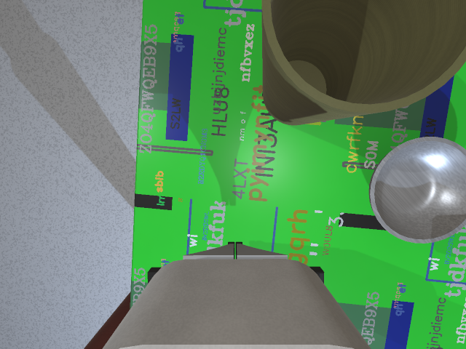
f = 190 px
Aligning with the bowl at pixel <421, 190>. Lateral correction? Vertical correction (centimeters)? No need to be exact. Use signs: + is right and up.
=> +15, +5
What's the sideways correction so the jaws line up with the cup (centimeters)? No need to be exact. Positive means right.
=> +7
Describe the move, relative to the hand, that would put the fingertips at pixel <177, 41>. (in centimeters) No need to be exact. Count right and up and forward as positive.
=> -5, +17, +2
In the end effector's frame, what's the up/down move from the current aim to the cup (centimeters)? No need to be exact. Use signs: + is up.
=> +13
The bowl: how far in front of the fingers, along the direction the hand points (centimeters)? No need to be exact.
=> 1
